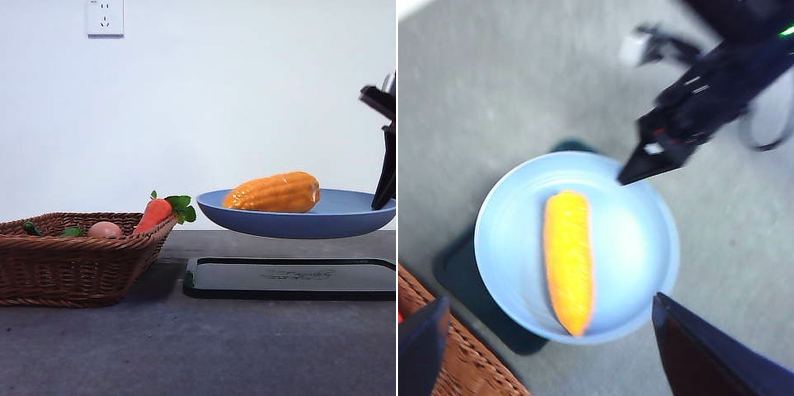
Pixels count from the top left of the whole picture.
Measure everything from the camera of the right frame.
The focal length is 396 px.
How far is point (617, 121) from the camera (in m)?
0.603
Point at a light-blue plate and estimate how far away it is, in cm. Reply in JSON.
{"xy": [633, 253], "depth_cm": 45.1}
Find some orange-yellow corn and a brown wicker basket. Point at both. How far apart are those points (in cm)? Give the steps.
Orange-yellow corn: at (569, 261), depth ≈ 39.4 cm
Brown wicker basket: at (477, 384), depth ≈ 38.1 cm
Gap in the image plane ≈ 14.7 cm
Depth gap = 39.4 - 38.1 = 1.3 cm
Total distance = √(gap in the image plane² + depth gap²) = √(14.7² + 1.3²) = 14.8 cm
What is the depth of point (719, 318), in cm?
45.2
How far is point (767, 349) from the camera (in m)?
0.436
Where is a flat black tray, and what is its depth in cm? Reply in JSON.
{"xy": [462, 280], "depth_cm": 46.4}
